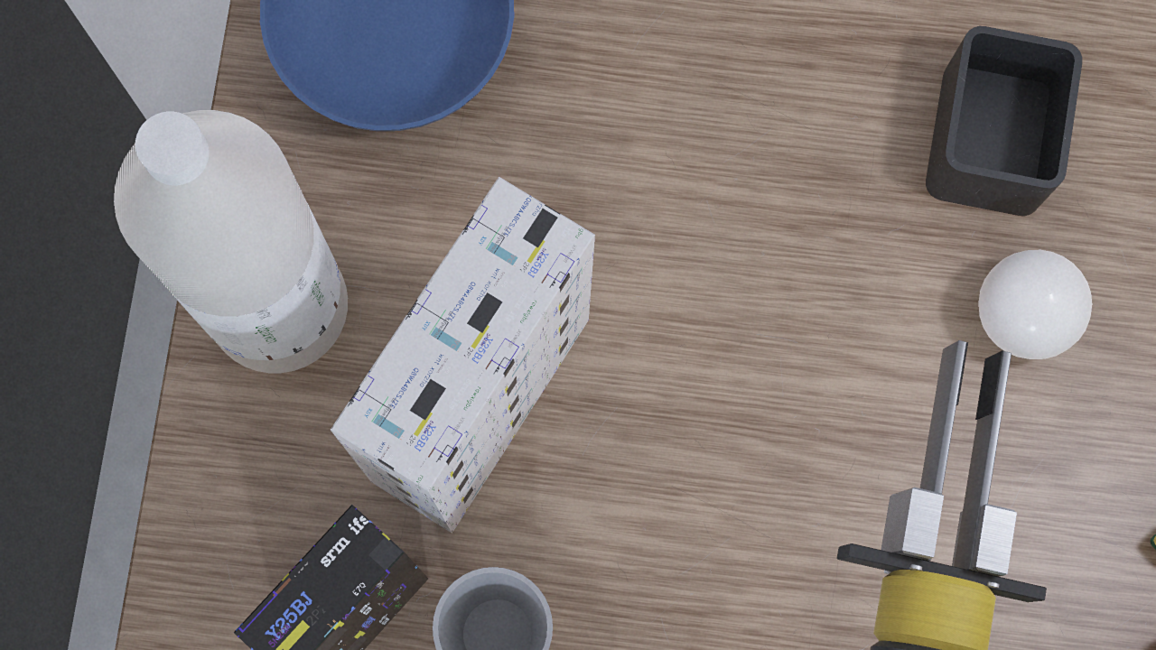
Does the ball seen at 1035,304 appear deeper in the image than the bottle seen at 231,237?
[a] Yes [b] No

a

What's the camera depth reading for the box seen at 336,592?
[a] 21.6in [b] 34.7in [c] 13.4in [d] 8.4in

b

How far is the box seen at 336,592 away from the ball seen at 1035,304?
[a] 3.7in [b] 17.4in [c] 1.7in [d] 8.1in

b

